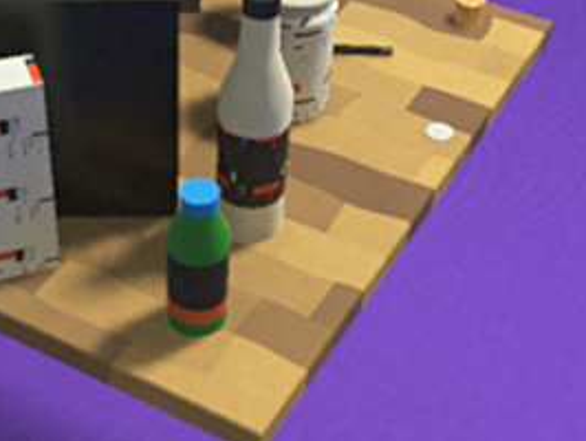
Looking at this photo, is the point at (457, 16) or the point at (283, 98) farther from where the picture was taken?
The point at (457, 16)
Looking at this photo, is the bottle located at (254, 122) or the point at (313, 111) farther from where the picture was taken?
The point at (313, 111)
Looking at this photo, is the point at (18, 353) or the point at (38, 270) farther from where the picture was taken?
The point at (18, 353)
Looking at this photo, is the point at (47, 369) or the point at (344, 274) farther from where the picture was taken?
The point at (47, 369)
